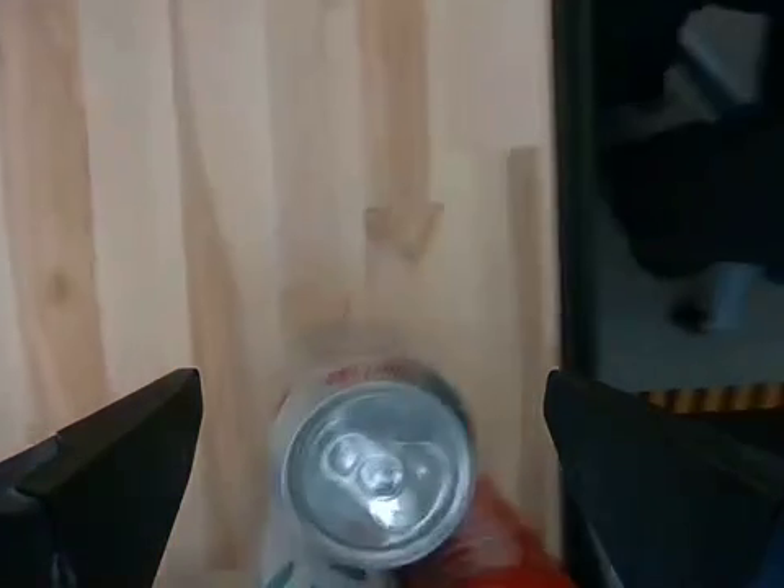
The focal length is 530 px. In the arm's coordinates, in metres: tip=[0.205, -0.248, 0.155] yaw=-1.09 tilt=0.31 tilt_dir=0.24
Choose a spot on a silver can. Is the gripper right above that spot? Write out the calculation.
Silver can: at (373, 438)
Where the gripper would land: (324, 323)
Gap right in the picture ≈ 0.006 m
Gap up in the picture ≈ -0.022 m
Picture right, in the arm's axes = (cos(yaw), sin(yaw)) = (cos(-1.09), sin(-1.09)) = (0.462, -0.887)
Picture up, in the arm's axes = (-sin(yaw), cos(yaw)) = (0.887, 0.462)
Move = gap right × picture right + gap up × picture up = 0.006 × (0.462, -0.887) + (-0.022) × (0.887, 0.462) = (-0.017, -0.015) m
Goal = tip + move = (0.205, -0.248) + (-0.017, -0.015) = (0.188, -0.263) m
Length of the move = √((-0.017)² + (-0.015)²) = 0.023 m
Lined up (within 0.02 m)? 0.023 ≥ 0.02, so no
